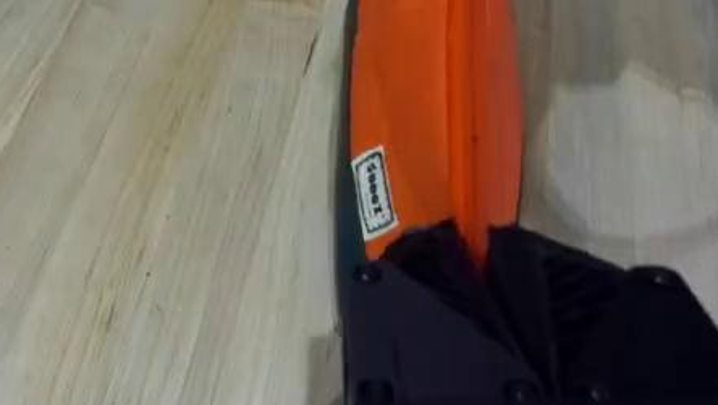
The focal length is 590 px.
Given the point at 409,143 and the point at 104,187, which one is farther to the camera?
the point at 104,187

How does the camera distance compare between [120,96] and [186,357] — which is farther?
[120,96]

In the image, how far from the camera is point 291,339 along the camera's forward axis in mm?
261

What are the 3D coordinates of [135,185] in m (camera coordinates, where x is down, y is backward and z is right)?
(-0.008, -0.287, -0.111)

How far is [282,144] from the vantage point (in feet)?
0.998

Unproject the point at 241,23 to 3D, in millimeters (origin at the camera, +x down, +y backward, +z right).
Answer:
(-103, -337, -68)

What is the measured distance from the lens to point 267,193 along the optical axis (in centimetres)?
29.1

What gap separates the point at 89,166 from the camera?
28.9 centimetres

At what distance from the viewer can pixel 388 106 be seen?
0.234m

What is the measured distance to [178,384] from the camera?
0.816 feet

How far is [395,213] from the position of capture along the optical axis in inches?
8.88

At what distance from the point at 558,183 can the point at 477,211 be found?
0.393 ft

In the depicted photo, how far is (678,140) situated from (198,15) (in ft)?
0.910

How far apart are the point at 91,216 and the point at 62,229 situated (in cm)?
1.4

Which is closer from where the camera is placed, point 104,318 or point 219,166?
point 104,318

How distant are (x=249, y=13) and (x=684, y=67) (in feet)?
0.841

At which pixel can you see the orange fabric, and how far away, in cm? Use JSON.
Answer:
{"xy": [437, 75], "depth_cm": 21.9}

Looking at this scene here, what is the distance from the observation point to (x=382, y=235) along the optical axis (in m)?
0.229
